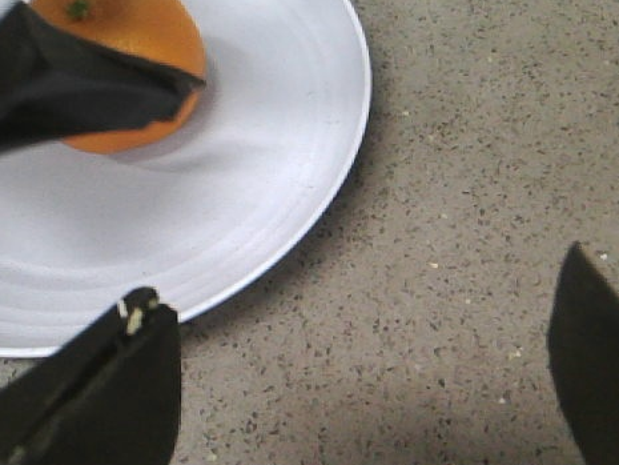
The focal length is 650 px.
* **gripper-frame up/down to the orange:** 1.4 in up.
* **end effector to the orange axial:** 5.7 in.
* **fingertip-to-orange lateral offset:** 3.4 in to the left.
